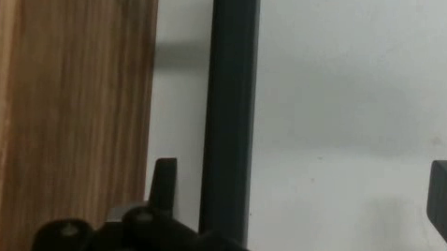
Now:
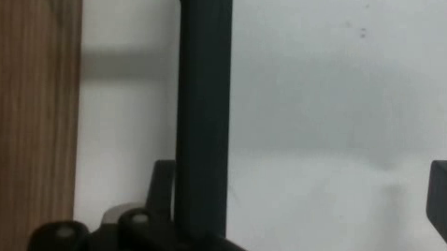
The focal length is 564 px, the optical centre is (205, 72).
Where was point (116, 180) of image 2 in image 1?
out of view
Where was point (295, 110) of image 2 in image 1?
out of view
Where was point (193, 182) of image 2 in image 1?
moved
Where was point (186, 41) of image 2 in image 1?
moved
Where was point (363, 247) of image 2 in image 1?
out of view
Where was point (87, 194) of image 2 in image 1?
out of view
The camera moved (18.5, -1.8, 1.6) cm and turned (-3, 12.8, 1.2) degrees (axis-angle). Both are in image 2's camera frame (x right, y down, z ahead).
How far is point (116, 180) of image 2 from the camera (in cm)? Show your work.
Same point in image 1: out of view, so can't triangulate
Depth ≈ 22.9 cm
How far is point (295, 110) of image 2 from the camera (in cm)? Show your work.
Same point in image 1: out of view, so can't triangulate
Depth ≈ 23.1 cm
